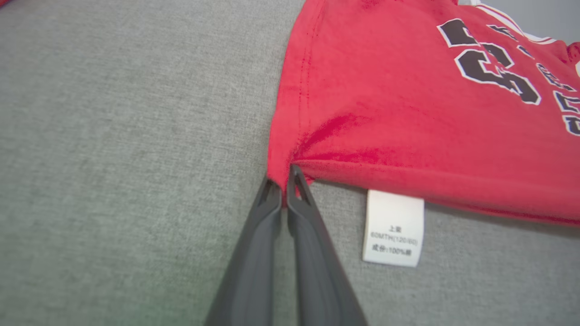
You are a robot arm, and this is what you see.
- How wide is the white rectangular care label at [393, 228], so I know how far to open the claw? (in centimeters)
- Approximately 2.8cm.
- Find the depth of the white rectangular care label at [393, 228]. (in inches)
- Roughly 3.9in from the viewpoint.
